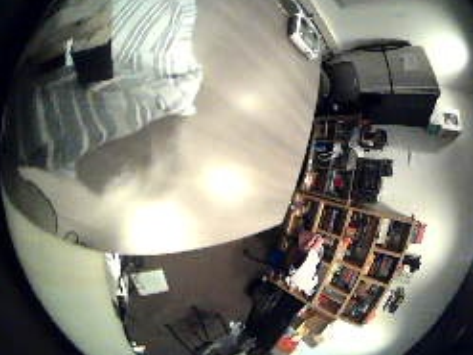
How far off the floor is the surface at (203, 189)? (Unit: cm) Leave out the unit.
0.0
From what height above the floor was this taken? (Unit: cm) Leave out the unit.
28.6
